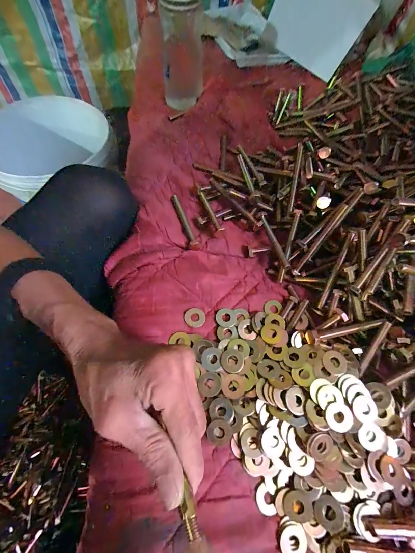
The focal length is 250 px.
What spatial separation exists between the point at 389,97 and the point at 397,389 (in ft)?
1.715

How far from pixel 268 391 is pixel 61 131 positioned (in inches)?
32.32

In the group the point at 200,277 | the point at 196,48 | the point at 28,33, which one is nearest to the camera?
the point at 200,277

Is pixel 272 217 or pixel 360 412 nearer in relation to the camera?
pixel 360 412

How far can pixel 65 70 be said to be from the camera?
0.751 metres

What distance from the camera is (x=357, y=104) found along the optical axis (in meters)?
0.491

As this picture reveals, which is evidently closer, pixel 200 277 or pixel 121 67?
pixel 200 277

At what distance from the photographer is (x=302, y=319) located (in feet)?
1.016

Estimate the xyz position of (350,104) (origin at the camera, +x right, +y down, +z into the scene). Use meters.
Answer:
(0.278, -0.335, 0.490)

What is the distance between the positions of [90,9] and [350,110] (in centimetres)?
58.6

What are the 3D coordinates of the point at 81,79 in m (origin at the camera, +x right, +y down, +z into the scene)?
(-0.382, -0.599, 0.763)

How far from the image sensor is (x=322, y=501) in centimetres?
22.9

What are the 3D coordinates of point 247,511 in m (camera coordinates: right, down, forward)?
(0.036, 0.214, 0.229)

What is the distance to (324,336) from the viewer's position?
0.908 ft

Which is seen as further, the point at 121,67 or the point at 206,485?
the point at 121,67

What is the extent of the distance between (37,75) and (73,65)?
4.12 inches

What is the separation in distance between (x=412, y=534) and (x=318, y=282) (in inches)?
9.47

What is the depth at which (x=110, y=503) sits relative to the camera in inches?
9.11

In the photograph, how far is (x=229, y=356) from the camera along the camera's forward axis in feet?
0.900

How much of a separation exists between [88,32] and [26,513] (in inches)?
42.42

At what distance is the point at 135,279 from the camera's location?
321 millimetres

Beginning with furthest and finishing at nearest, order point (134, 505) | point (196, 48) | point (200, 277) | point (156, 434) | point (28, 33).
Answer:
point (28, 33), point (196, 48), point (200, 277), point (134, 505), point (156, 434)

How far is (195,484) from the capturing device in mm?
164
